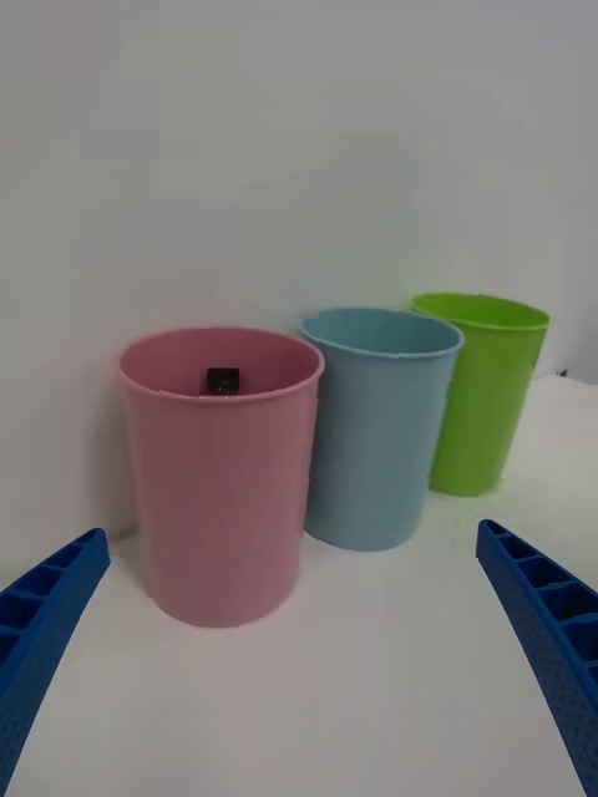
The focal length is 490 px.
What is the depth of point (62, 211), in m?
0.367
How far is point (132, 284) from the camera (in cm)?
41.9
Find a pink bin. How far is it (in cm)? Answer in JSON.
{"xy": [222, 498], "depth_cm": 36.1}
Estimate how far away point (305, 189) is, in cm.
48.0
